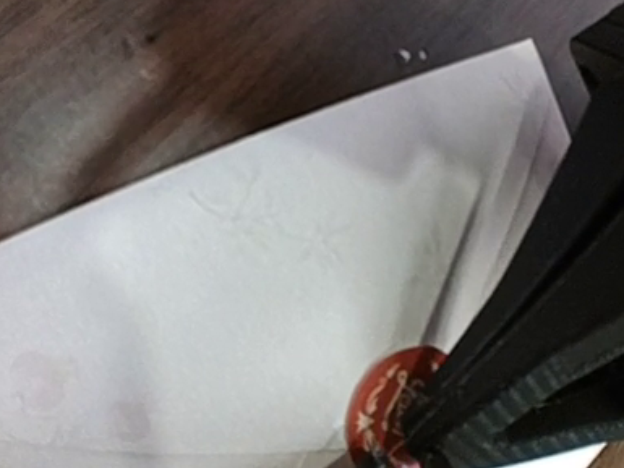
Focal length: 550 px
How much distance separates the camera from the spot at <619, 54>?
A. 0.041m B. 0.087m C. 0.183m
B

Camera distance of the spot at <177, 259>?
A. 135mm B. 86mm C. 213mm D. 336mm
B

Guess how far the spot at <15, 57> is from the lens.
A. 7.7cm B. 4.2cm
A

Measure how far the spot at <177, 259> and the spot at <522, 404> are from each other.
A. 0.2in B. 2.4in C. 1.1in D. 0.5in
B

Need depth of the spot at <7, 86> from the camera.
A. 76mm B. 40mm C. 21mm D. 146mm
A

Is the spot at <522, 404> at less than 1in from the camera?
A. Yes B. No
B

